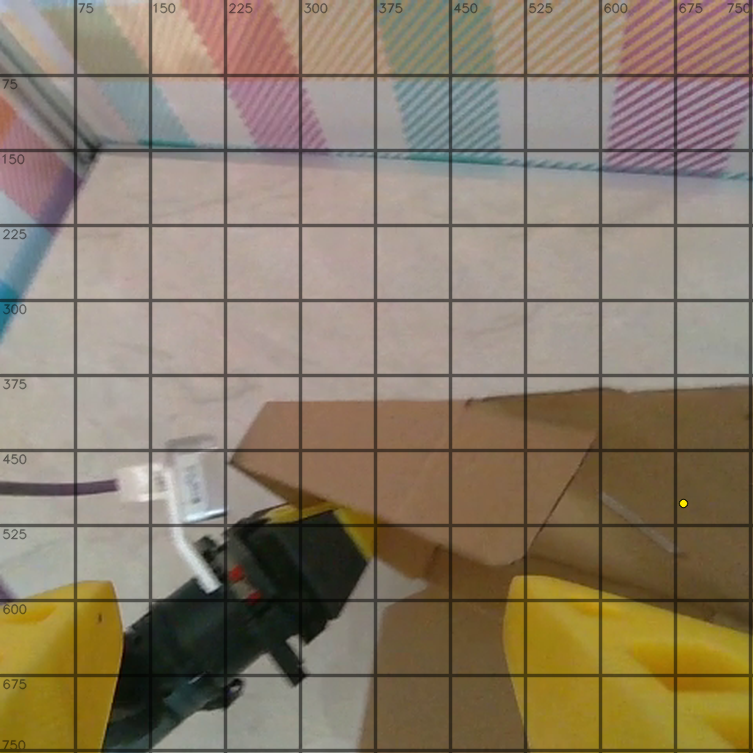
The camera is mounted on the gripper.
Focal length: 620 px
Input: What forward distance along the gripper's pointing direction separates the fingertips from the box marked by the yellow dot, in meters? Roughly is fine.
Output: 0.05 m from the fingertips.
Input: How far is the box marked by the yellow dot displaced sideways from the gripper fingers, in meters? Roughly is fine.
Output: About 0.09 m right, I think.
